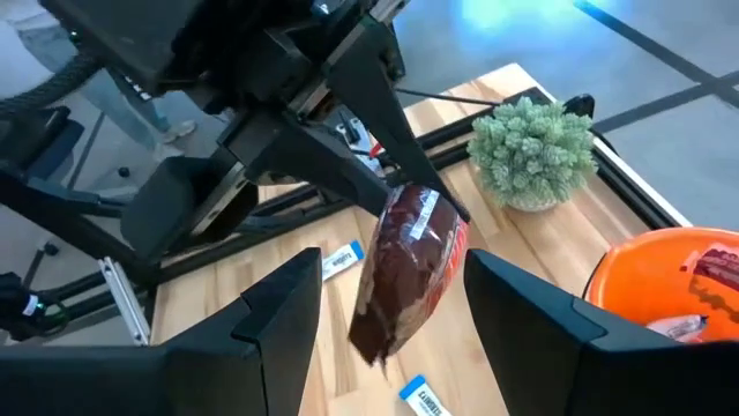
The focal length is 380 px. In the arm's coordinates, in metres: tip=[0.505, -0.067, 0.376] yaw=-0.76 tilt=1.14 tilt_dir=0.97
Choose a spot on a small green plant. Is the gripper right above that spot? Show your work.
Small green plant: pixel (534, 150)
Spot straight below the gripper: (403, 269)
Error right in the image ≈ 0.113 m
Error up in the image ≈ 0.283 m
Image right, in the arm's axes = (cos(yaw), sin(yaw)) = (cos(-0.76), sin(-0.76)) = (0.725, -0.689)
Image up, in the arm's axes = (-sin(yaw), cos(yaw)) = (0.689, 0.725)
Move = error right × image right + error up × image up = 0.113 × (0.725, -0.689) + 0.283 × (0.689, 0.725) = (0.277, 0.127) m
Goal = tip + move = (0.505, -0.067) + (0.277, 0.127) = (0.782, 0.060) m
Length of the move = √(0.277² + 0.127²) = 0.305 m
Lined up (within 0.02 m)? 0.305 ≥ 0.02, so no
